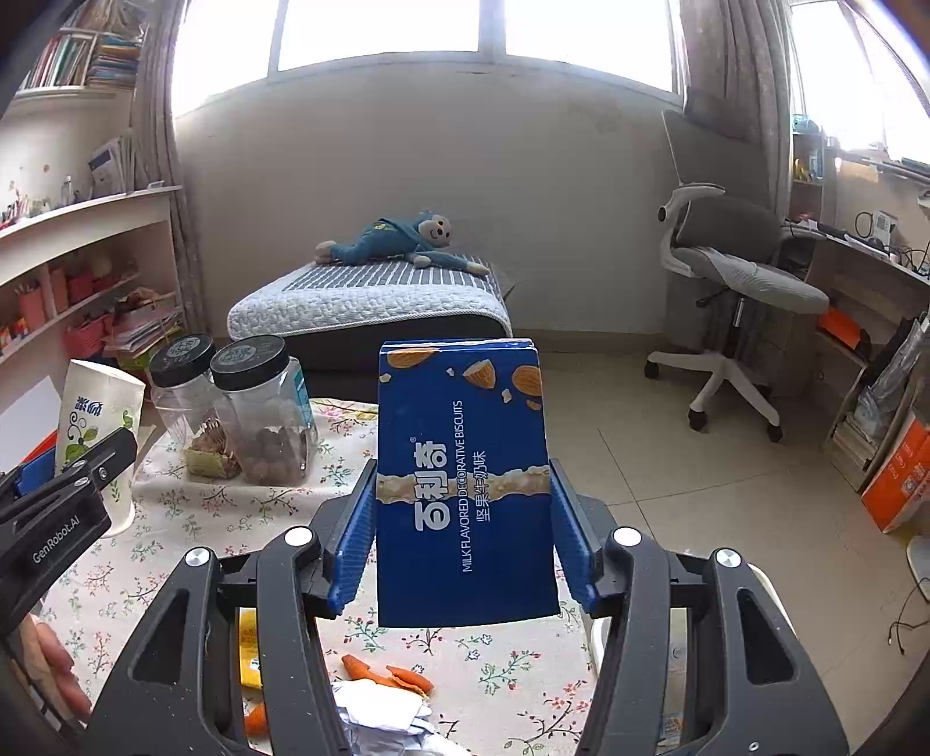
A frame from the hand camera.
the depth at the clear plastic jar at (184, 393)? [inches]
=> 12.0
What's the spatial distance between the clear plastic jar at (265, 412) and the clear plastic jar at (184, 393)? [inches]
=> 4.1
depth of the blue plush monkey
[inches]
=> 34.1
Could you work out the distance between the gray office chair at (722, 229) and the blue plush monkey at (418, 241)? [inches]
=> 38.4
